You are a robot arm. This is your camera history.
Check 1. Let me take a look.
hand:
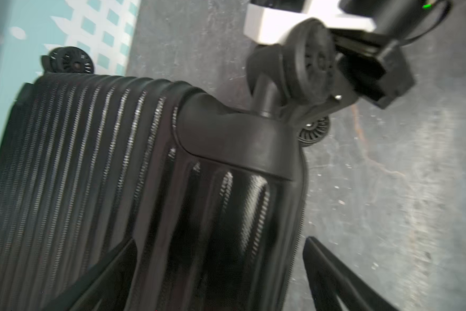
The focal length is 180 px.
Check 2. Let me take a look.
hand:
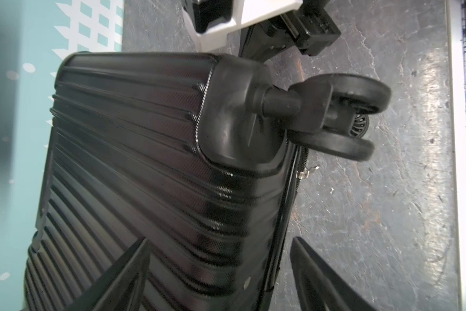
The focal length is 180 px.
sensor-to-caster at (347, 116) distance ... 112 mm
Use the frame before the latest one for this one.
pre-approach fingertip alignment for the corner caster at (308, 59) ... 55 mm right and 84 mm up
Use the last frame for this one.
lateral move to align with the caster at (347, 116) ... 82 mm right
